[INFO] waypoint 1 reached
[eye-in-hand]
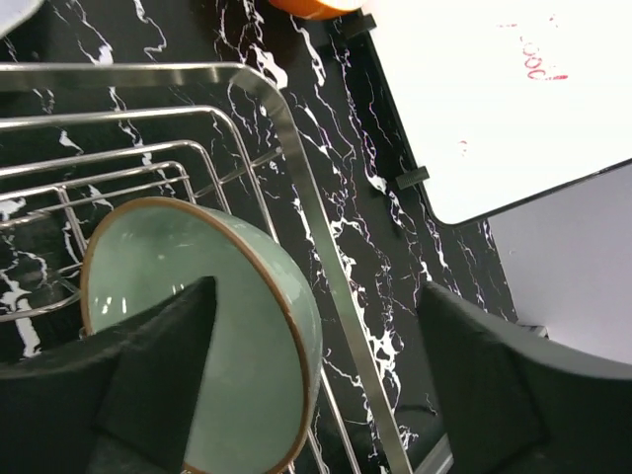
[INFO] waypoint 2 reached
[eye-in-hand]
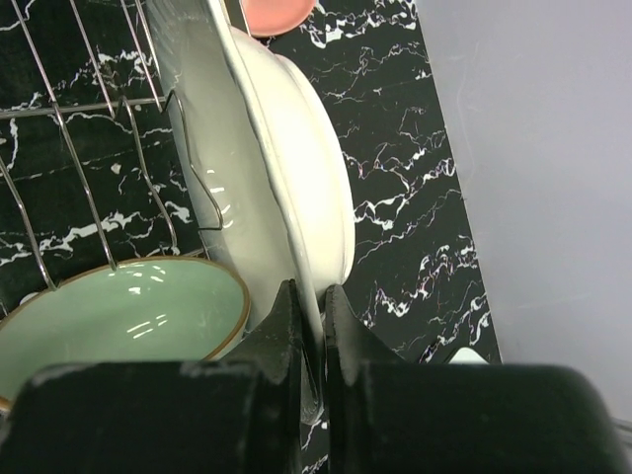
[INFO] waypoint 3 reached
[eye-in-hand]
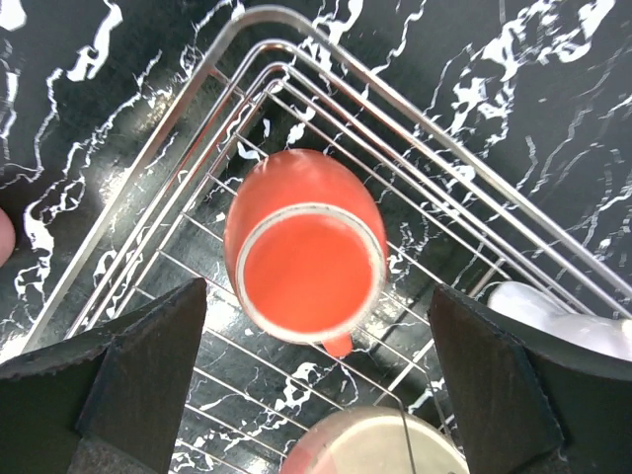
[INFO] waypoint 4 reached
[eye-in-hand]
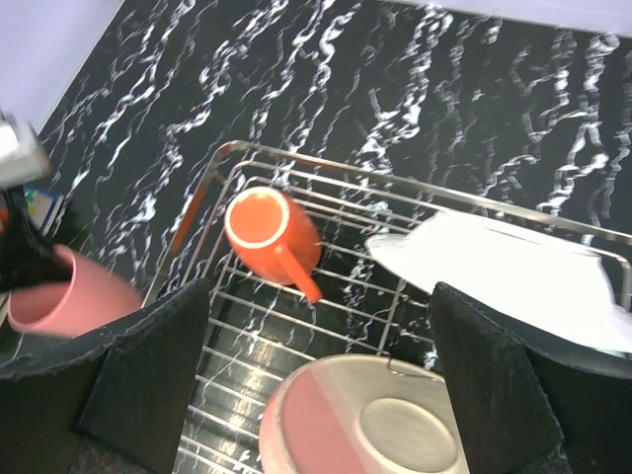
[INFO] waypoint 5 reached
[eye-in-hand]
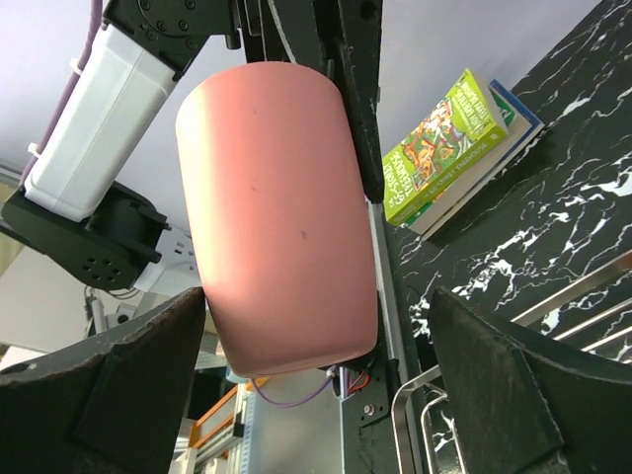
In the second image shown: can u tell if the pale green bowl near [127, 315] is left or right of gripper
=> left
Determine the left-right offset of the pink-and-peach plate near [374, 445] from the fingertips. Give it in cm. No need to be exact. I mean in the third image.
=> right: 4
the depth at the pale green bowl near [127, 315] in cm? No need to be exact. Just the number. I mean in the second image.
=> 26
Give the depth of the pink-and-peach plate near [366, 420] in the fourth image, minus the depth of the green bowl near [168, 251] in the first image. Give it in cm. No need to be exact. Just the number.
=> 11
